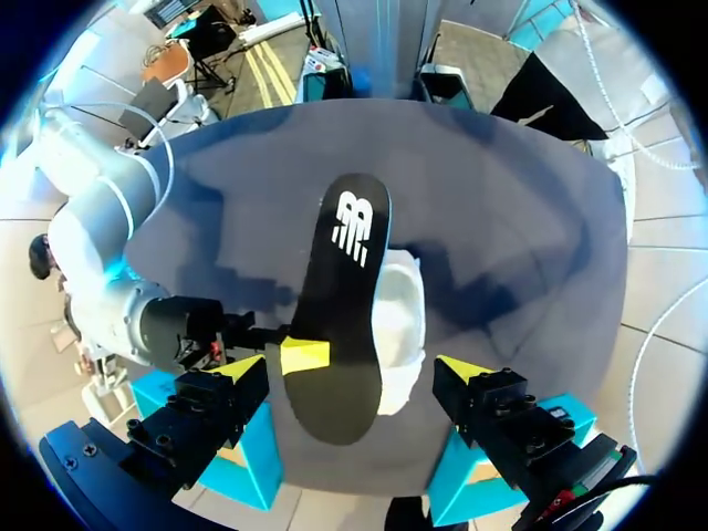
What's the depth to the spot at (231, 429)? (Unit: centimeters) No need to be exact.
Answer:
About 6 cm
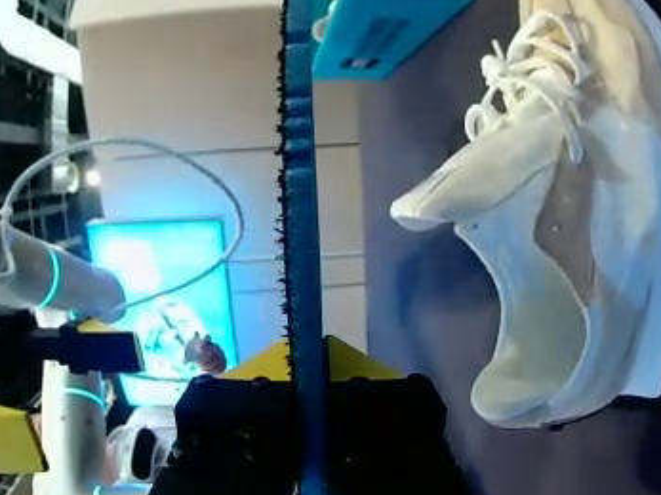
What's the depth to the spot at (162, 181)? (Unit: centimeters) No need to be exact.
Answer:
About 186 cm
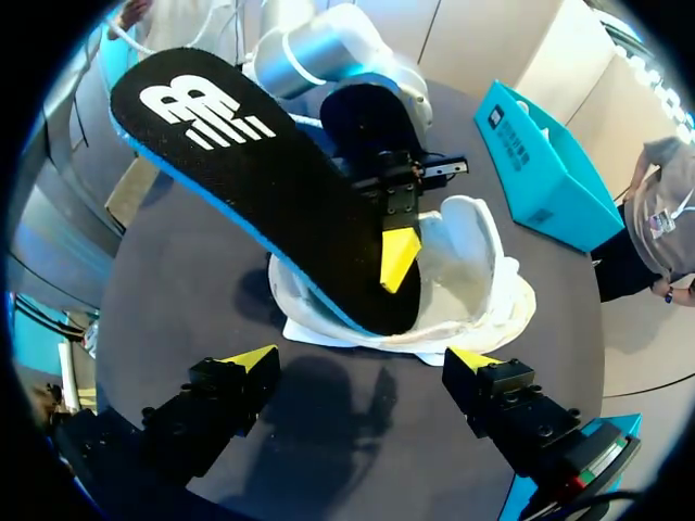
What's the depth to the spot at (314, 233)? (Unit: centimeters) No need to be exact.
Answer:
About 10 cm
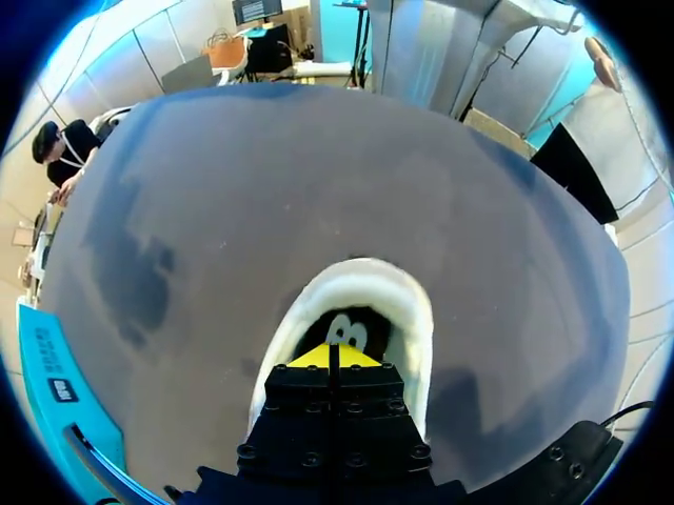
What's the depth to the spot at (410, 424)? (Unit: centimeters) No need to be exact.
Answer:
About 5 cm
